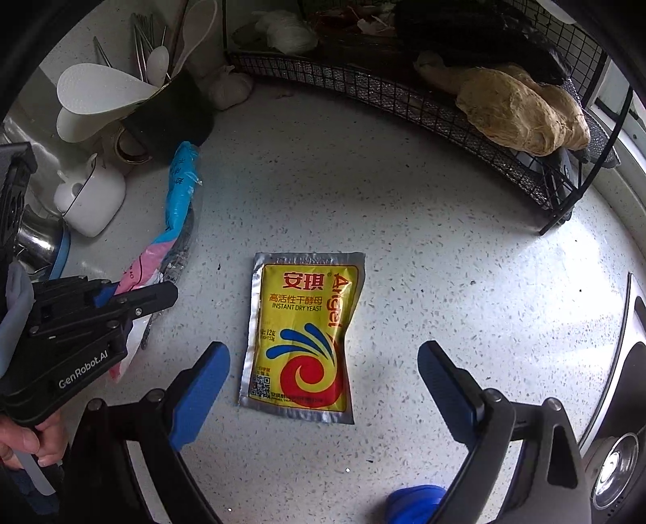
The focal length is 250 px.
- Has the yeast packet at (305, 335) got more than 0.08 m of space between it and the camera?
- yep
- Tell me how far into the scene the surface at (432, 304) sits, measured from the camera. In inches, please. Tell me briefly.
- In camera coordinates, the surface at (432, 304) has a depth of 5.2 in.
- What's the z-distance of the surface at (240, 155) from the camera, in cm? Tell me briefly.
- Relative to the camera, the surface at (240, 155) sits at a depth of 19.4 cm.
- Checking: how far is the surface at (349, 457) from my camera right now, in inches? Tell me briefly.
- Relative to the camera, the surface at (349, 457) sits at a depth of 4.4 in.
